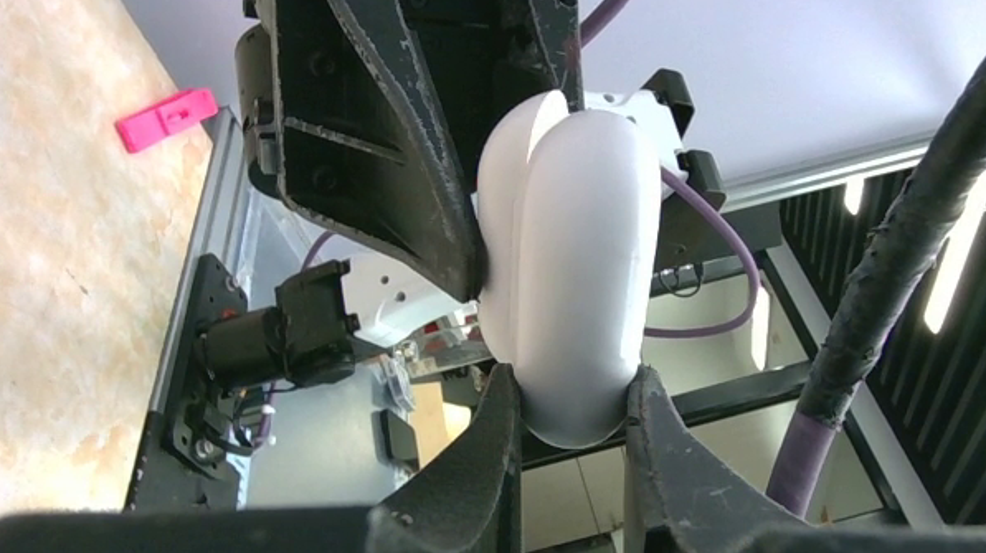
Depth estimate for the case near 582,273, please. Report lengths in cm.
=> ~12.0 cm
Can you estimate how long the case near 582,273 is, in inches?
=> ~2.4 in
